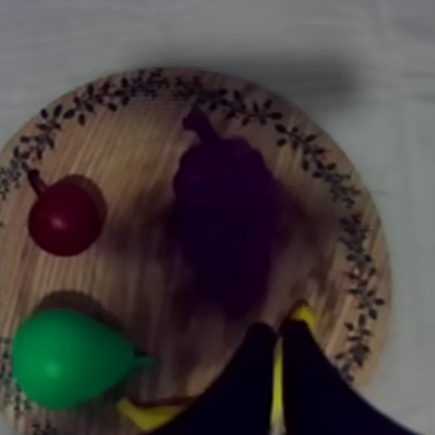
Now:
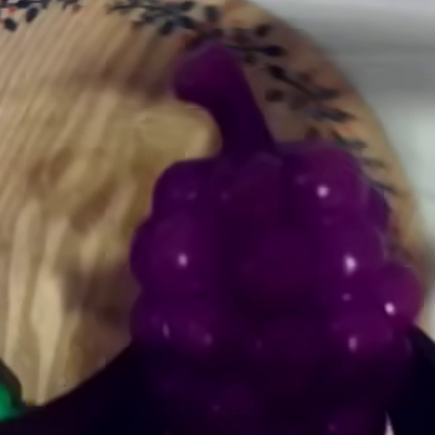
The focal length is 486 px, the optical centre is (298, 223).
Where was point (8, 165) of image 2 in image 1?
[120, 195]
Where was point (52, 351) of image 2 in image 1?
[159, 311]
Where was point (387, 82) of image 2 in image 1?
[347, 123]
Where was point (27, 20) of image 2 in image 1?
[123, 103]
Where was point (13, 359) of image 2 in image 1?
[130, 320]
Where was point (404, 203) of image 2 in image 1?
[365, 194]
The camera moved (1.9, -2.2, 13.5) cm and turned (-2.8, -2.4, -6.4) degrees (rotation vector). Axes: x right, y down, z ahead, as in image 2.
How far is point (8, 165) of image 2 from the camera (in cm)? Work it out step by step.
Match in image 1: (120, 195)
Lens distortion: too large to triangulate
Depth by eye ≈ 17.3 cm
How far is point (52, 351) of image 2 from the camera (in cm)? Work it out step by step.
Match in image 1: (159, 311)
Lens distortion: too large to triangulate
Depth by eye ≈ 18.3 cm
